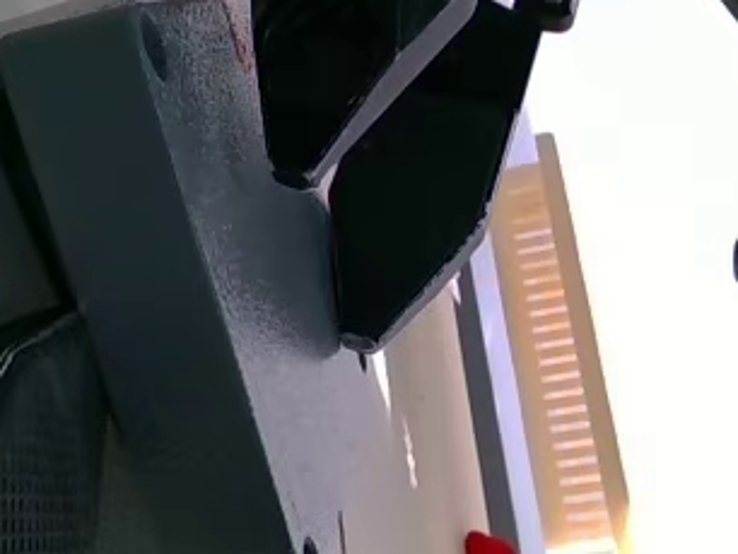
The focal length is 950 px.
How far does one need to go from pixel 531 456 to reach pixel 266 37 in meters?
0.888

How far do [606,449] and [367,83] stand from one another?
895mm

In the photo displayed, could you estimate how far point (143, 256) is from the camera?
90 mm

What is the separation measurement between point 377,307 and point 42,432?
0.080 m

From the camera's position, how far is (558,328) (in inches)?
38.02

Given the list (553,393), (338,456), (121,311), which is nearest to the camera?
(121,311)

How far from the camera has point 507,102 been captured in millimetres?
167

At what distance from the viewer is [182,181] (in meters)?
0.091

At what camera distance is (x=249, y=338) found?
0.339 ft

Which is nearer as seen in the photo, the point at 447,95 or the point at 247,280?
the point at 247,280

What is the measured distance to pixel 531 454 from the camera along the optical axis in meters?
0.947

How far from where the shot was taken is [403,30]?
94 mm

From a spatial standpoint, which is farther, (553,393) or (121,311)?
(553,393)

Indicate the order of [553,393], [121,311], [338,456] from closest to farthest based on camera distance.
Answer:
1. [121,311]
2. [338,456]
3. [553,393]

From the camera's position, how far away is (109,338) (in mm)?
92

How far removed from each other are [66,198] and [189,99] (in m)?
0.018

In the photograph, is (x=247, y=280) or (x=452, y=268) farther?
(x=452, y=268)

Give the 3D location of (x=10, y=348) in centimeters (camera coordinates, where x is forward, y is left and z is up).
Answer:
(7.9, 3.1, -0.6)

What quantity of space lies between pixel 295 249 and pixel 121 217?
0.047 meters

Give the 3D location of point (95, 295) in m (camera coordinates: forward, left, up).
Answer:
(0.091, 0.027, -0.002)

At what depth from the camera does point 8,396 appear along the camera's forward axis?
0.241 feet

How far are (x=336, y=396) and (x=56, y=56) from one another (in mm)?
77

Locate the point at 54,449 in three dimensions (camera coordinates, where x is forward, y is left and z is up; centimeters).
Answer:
(8.1, 2.8, -1.5)
